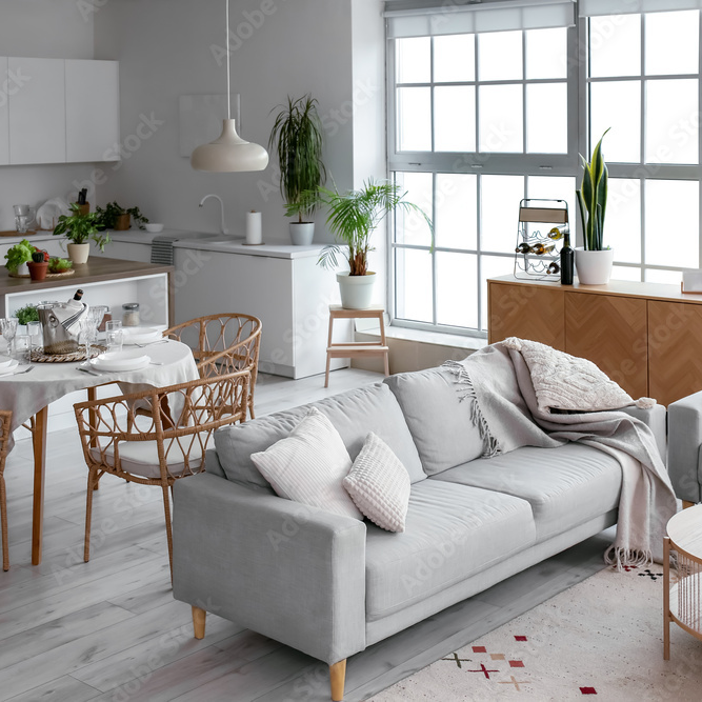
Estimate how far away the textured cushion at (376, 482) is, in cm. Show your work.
Endpoints: (371, 432), (402, 532)
True span ≈ 35.2 cm
Apparent span = √((402 − 371)² + (532 − 432)²) = 105 px
Focal length ≈ 1080 px
Depth = focal length × true span / apparent span = 1080 × 35.2 / 105 = 362.1 cm
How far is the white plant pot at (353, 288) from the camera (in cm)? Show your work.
Endpoints: (336, 278), (376, 278)
True span ≈ 27.6 cm
Apparent span = 376 − 336 = 40 px
Depth = focal length × true span / apparent span = 1080 × 27.6 / 40 = 745.2 cm
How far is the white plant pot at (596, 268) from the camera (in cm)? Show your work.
Endpoints: (574, 262), (612, 262)
True span ≈ 22.7 cm
Apparent span = 612 − 574 = 38 px
Depth = focal length × true span / apparent span = 1080 × 22.7 / 38 = 645.2 cm
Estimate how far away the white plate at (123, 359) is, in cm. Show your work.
Endpoints: (89, 363), (150, 358)
True span ≈ 26.2 cm
Apparent span = √((150 − 89)² + (363 − 358)²) = 61 px
Depth = focal length × true span / apparent span = 1080 × 26.2 / 61 = 463.9 cm
